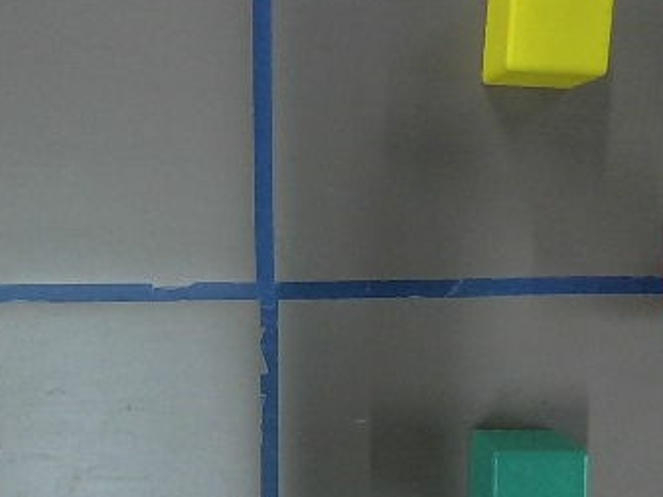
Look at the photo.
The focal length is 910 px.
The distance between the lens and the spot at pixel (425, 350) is 50.9 cm.
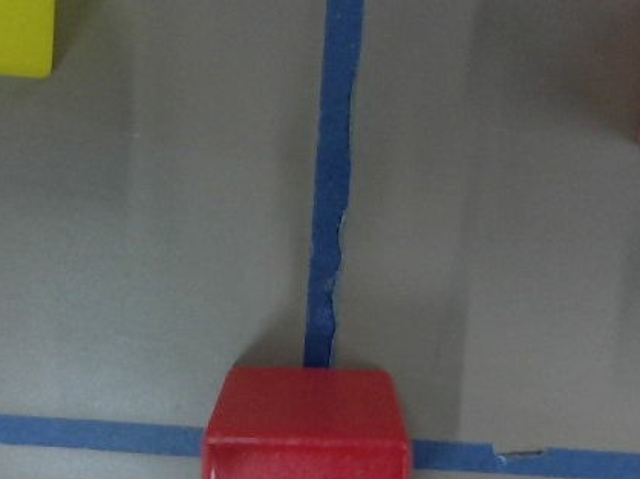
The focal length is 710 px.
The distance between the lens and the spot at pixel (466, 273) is 20.5 cm.
